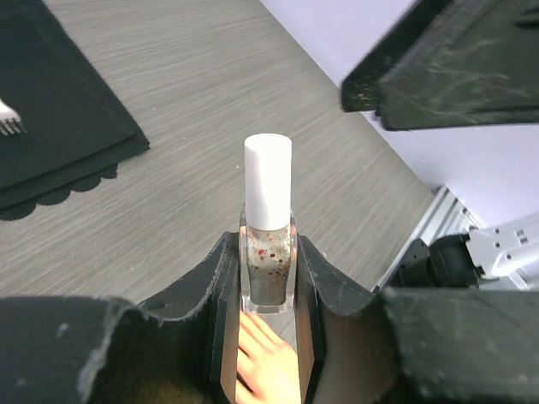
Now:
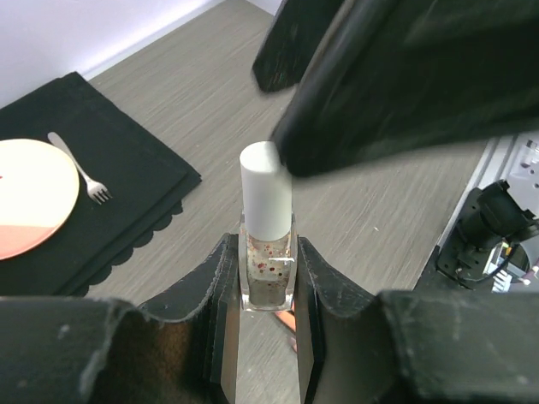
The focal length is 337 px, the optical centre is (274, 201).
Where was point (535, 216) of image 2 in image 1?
[484, 275]
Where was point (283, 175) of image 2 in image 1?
moved
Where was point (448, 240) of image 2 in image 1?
[388, 283]
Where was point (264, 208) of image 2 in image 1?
moved
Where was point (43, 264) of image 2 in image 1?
out of view
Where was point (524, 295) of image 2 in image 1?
on the gripper
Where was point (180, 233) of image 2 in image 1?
[106, 202]
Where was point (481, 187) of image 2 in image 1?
[424, 239]
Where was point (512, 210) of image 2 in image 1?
[463, 264]
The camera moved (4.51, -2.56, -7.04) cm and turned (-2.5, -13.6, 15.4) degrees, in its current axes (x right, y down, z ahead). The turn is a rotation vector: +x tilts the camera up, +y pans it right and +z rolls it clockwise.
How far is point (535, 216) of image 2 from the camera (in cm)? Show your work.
Same point in image 1: (484, 275)
Lens distortion: small
Corrected for the turn = (484, 275) rotated by (2.5, 13.6, -15.4) degrees = (629, 191)
Parallax in x = 629 − 535 = 94 px
Pixels from centre = 629 − 274 = 355 px
Depth = (focal length × move right − pixels from centre × move ahead) / parallax = (337 × 4.51 − 355 × (-7.04)) / 94 = (1519.87 − (-2499.2)) / 94 = 4019.07 / 94 = 42.8 cm
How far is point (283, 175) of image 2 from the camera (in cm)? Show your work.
Same point in image 1: it moved, so can't triangulate
Depth by eye ≈ 9.8 cm
